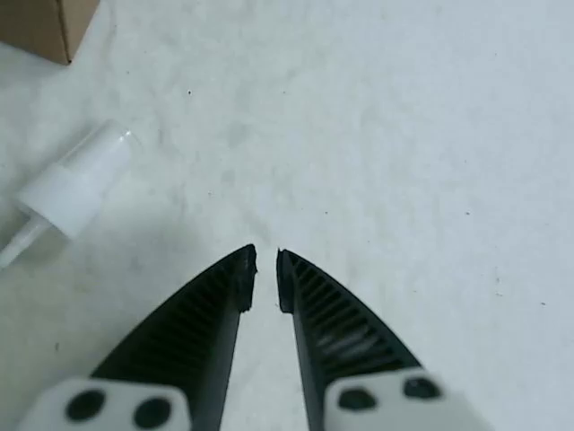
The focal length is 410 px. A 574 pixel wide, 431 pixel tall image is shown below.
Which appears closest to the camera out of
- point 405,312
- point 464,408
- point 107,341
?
point 464,408

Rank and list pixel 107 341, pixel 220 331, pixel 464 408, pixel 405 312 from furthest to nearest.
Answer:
pixel 405 312 → pixel 107 341 → pixel 220 331 → pixel 464 408

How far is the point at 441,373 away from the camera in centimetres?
18.8

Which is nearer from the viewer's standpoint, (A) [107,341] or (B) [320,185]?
(A) [107,341]

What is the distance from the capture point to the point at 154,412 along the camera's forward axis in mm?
72

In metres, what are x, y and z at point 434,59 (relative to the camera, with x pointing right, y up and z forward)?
(0.091, 0.090, 0.245)

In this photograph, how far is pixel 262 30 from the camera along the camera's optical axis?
8.05 inches

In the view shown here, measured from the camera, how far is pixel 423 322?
192mm

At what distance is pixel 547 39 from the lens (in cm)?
29.7

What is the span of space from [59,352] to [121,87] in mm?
105

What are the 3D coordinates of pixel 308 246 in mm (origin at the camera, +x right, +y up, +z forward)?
(12, -17, 182)

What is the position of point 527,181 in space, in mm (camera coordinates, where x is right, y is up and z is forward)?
(146, 17, 244)

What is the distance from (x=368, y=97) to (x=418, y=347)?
0.128 metres

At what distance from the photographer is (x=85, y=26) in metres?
0.167

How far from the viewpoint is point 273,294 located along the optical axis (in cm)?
17.0

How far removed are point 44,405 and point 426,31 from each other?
10.33 inches

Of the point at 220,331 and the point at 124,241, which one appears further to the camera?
the point at 124,241

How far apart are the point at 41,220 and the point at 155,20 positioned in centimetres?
10.2

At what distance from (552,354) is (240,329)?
0.554 ft

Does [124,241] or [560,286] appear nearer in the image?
[124,241]

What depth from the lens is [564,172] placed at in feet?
0.848

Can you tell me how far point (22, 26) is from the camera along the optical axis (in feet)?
0.477

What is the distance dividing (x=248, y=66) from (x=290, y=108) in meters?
0.028
